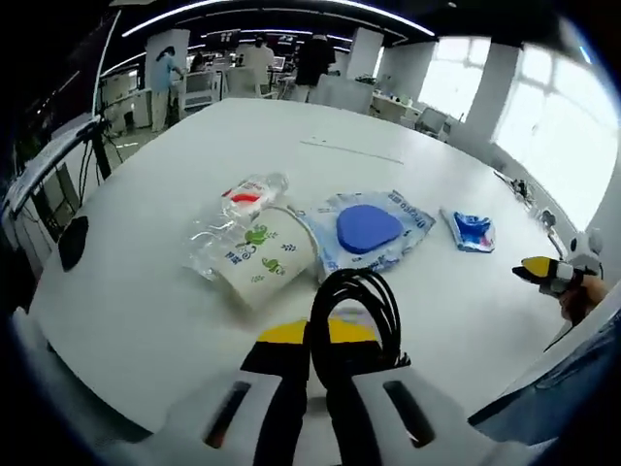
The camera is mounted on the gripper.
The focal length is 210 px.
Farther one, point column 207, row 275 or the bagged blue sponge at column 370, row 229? The bagged blue sponge at column 370, row 229
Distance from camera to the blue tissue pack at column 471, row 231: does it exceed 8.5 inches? Yes
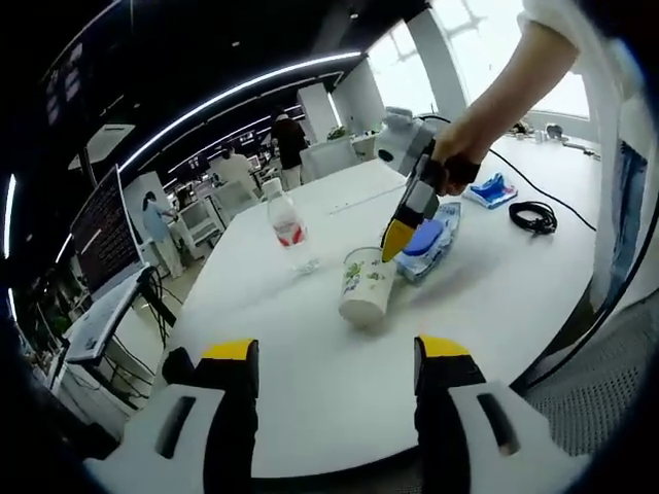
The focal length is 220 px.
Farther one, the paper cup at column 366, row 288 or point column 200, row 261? Point column 200, row 261
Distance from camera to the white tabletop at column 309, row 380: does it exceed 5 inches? Yes
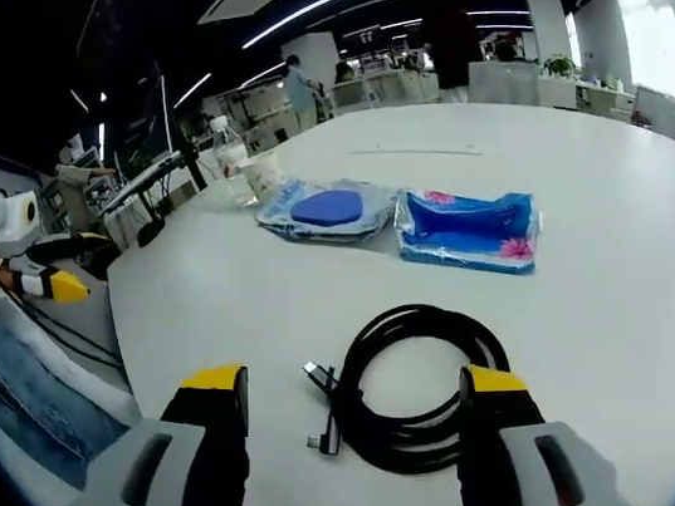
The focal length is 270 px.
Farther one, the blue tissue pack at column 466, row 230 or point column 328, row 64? Point column 328, row 64
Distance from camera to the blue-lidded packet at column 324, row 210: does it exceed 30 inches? No
